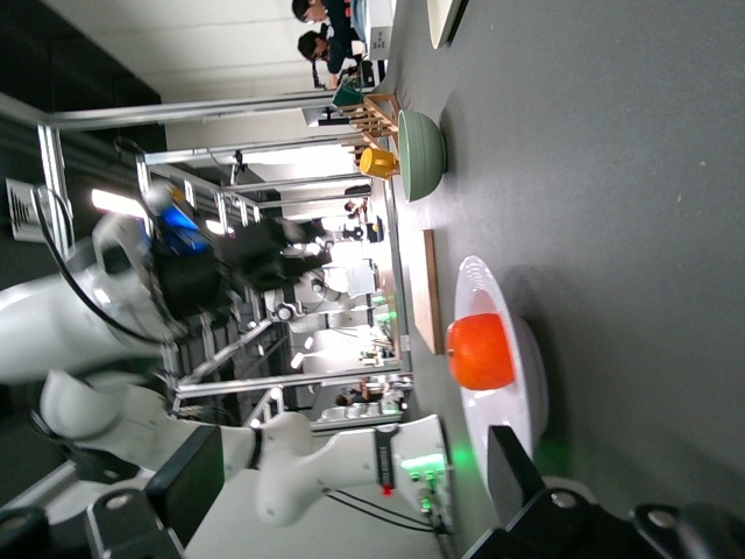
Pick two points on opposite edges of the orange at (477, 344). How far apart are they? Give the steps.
Actual size ≈ 6.3 cm
Edge pixels: (472, 316), (485, 389)
Apparent size = √((485 − 472)² + (389 − 316)²) = 74 px
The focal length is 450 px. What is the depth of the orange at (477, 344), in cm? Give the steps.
Distance = focal length × actual size ÷ apparent size = 450 × 6.3 ÷ 74 = 38.3 cm
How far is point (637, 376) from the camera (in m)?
0.221
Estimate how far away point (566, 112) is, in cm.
26.7
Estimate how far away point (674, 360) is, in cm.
19.2
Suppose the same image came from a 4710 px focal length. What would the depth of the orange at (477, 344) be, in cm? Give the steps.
Distance = focal length × actual size ÷ apparent size = 4710 × 6.3 ÷ 74 = 401.0 cm
